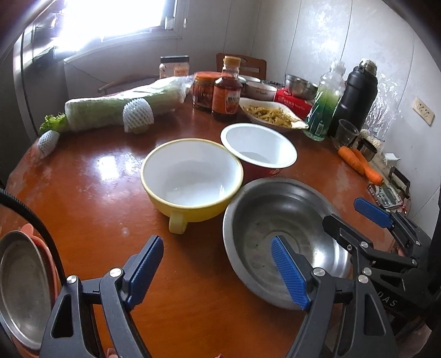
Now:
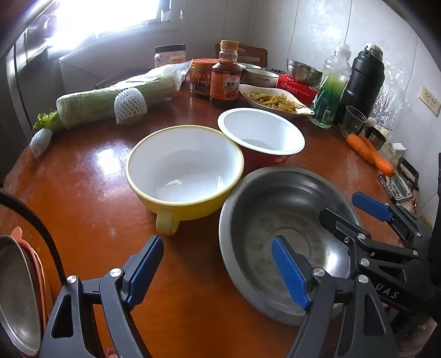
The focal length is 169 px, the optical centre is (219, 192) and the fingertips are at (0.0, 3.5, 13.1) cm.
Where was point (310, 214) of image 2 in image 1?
[301, 219]
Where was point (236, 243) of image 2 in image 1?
[237, 243]
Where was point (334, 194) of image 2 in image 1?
[323, 202]
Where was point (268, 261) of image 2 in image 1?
[262, 258]
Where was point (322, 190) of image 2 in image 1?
[312, 199]
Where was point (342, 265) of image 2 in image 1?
[328, 264]
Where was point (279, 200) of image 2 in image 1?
[273, 207]
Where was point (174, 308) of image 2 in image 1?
[181, 298]
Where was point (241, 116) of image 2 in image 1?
[241, 131]
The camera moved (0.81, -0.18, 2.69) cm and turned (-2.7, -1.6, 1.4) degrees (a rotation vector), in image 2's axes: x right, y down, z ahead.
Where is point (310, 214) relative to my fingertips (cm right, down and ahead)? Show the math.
In image 1: (301, 219)
Lens distortion: too large to triangulate
Depth ≈ 16.7 cm
Right of the camera ≈ 10.2 cm
Down from the camera ≈ 2.4 cm
From the fingertips = (right, down, depth) - fingertips = (10.2, 2.4, 16.7) - (0.0, 3.5, 13.1) = (10.2, -1.1, 3.6) cm
Would the fingertips close on that exact spot? no
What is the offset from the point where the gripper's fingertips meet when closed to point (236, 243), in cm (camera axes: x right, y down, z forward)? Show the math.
In image 1: (237, 243)
Lens distortion: small
Without the rotation = (237, 243) rotated by (2.7, 1.6, -1.4) degrees = (243, 234)
Disparity in y = 234 - 243 = -9 px, too small to triangulate
Depth ≈ 12.5 cm
Right of the camera ≈ 1.4 cm
Down from the camera ≈ 4.0 cm
From the fingertips = (right, down, depth) - fingertips = (1.4, 4.0, 12.5) - (0.0, 3.5, 13.1) = (1.4, 0.5, -0.6) cm
Would the fingertips close on that exact spot? yes
